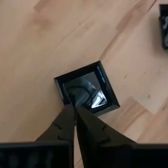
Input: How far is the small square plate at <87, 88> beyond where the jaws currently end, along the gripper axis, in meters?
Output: 0.080 meters in the pointing direction.
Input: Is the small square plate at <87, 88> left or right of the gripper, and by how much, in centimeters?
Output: For the small square plate at <87, 88>: 2.1 centimeters right.
